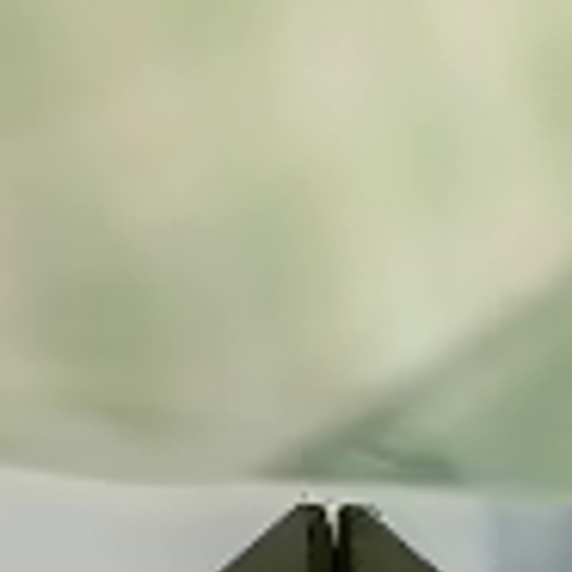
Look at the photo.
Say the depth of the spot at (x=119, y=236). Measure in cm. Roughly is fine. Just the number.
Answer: 41
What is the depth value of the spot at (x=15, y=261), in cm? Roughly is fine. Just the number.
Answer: 39
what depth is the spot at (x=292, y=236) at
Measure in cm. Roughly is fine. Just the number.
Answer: 45
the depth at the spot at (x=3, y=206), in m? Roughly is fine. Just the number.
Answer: 0.38
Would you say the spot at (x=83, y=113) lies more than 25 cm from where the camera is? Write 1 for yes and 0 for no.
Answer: 1
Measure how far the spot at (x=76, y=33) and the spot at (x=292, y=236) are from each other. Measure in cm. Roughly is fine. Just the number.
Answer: 10
